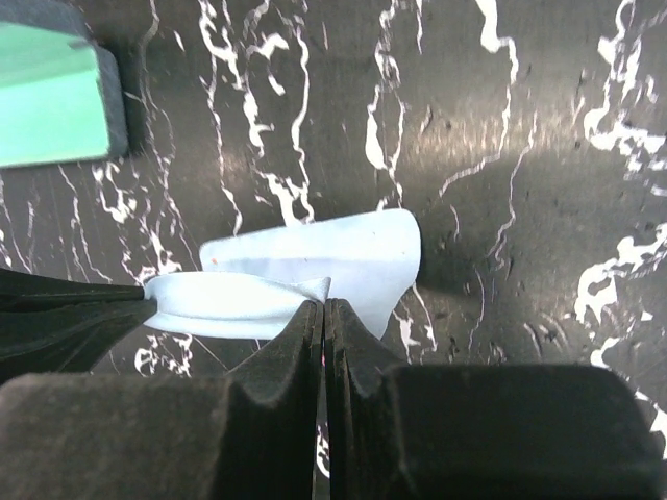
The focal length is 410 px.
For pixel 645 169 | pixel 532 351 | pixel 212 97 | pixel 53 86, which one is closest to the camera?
pixel 645 169

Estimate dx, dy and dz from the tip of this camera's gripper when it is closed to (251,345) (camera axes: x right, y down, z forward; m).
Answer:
(-0.045, 0.042, 0.112)

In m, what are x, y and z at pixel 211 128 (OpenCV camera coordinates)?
(-0.073, -0.074, 0.242)

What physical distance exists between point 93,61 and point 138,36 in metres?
0.033

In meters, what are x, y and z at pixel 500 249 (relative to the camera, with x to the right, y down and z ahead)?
(0.081, -0.002, 0.198)

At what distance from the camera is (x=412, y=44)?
0.195m

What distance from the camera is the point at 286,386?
0.071 metres

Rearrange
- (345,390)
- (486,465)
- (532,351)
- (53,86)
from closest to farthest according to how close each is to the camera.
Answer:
(486,465) < (345,390) < (532,351) < (53,86)

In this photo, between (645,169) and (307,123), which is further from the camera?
(307,123)

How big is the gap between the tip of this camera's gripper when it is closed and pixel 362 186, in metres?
0.088

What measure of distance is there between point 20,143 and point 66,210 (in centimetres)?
6.3

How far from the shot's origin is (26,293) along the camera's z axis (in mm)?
161

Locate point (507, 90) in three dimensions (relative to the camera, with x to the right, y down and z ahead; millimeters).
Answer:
(78, -74, 184)

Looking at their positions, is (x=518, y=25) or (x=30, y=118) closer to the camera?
(x=518, y=25)

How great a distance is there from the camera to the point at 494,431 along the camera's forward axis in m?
0.030

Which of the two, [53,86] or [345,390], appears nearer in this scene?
[345,390]

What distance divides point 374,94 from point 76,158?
0.646ft

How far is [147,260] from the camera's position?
0.279 metres

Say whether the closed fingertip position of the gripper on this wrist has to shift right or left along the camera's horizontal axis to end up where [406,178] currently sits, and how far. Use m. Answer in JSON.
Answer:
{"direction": "right", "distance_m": 0.045}

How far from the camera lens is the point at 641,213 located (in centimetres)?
17.5

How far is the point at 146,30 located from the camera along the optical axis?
0.803ft

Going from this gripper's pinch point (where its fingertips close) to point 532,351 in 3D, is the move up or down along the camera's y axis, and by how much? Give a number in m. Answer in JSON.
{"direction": "down", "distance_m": 0.032}

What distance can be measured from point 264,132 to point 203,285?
0.094 meters

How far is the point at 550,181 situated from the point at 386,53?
99 millimetres

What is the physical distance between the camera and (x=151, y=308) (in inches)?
8.30

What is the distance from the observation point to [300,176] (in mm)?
227

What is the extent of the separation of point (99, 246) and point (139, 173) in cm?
6.8
